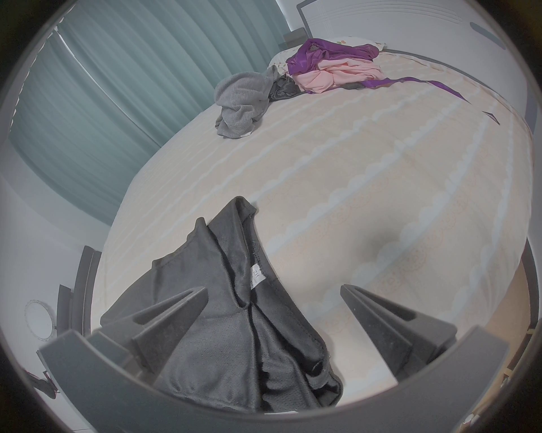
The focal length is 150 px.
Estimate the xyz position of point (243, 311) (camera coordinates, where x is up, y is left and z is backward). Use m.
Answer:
(-0.086, 0.025, -0.118)

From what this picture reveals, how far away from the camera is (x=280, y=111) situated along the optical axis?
307mm

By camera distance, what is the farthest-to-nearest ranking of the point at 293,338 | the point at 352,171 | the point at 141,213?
the point at 141,213, the point at 352,171, the point at 293,338

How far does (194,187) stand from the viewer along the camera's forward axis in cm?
28.9

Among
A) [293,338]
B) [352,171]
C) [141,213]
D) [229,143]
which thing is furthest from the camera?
[141,213]

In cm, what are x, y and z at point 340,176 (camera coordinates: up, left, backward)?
(4.6, -8.0, -15.7)

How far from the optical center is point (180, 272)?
0.565 feet

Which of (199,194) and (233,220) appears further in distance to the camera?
(199,194)

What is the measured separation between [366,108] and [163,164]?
770 mm

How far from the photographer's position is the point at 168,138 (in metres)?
1.18

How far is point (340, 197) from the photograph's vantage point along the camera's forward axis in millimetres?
146

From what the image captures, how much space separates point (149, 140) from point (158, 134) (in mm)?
123

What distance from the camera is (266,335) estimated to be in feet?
0.33

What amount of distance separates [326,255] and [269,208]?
0.09 metres

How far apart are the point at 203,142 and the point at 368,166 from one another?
0.47m

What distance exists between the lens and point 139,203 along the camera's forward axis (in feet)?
1.52

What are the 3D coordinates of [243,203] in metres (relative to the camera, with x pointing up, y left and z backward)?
(0.016, 0.033, -0.177)

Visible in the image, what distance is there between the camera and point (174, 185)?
1.158ft

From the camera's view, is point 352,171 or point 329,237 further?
point 352,171

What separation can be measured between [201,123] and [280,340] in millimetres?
858

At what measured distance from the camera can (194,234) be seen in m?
0.19
